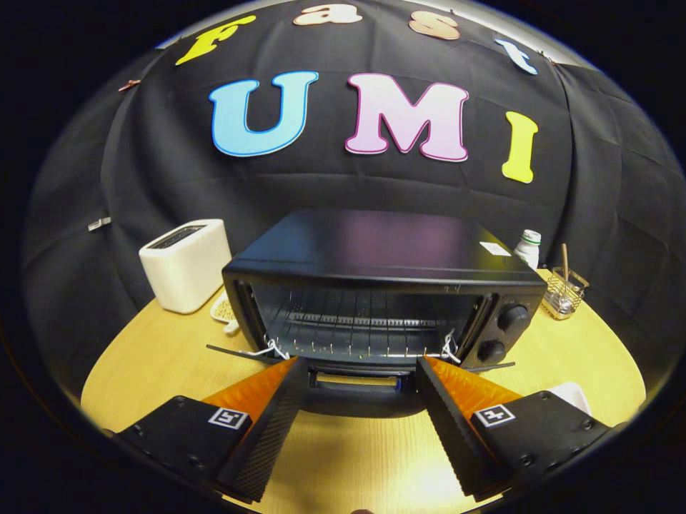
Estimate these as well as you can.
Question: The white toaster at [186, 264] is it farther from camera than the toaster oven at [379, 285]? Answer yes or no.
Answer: Yes

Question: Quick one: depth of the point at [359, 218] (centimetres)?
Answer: Approx. 34.1 centimetres

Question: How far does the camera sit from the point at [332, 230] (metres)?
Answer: Approx. 0.286 metres

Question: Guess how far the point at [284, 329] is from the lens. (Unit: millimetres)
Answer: Approx. 301 millimetres

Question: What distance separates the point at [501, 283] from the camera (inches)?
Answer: Approx. 6.8 inches

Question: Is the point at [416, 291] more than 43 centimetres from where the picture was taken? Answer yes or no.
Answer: No

